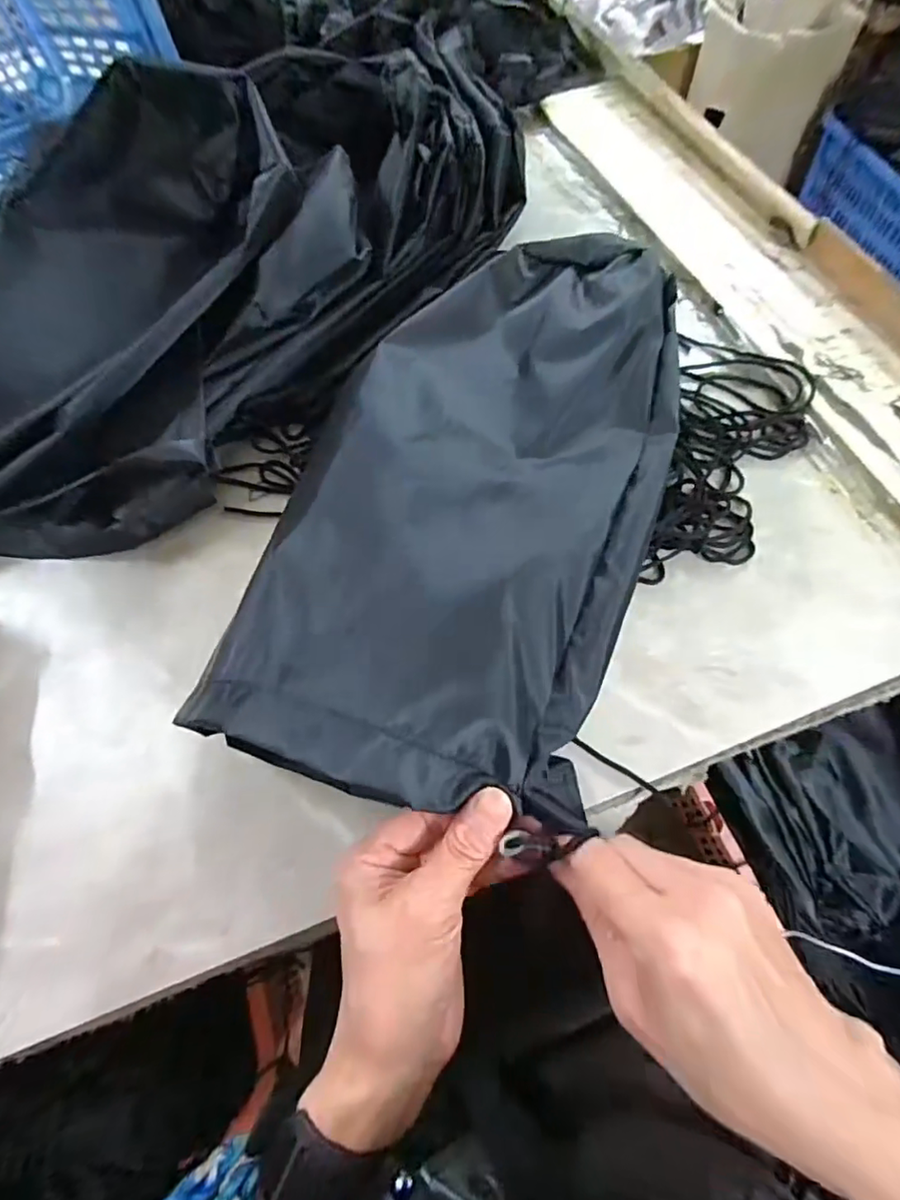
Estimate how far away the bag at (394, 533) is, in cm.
32.7
